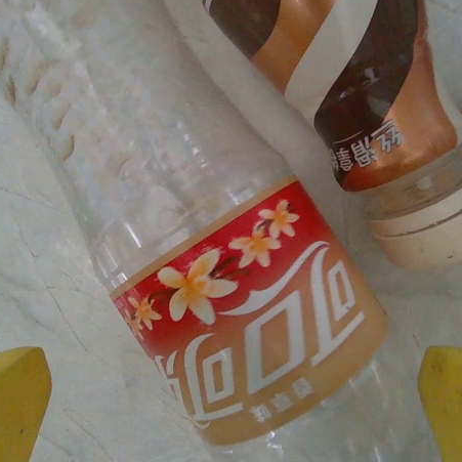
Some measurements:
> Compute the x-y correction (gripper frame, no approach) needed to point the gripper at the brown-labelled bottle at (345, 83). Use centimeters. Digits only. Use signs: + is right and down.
2.6, -5.9
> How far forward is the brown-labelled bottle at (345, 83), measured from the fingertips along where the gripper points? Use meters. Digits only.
0.031
